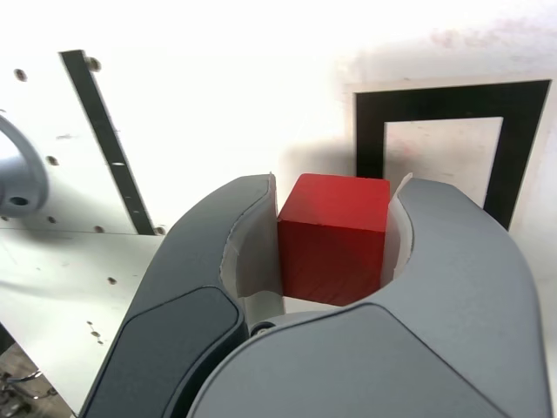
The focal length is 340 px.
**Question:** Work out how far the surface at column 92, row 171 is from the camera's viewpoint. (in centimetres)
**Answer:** 27

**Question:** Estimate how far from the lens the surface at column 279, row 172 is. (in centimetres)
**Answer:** 24

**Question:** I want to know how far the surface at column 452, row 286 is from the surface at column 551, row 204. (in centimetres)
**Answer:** 19

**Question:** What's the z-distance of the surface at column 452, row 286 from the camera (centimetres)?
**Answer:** 7

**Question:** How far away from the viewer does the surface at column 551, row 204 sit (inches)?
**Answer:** 8

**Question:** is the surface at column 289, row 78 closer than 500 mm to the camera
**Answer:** yes

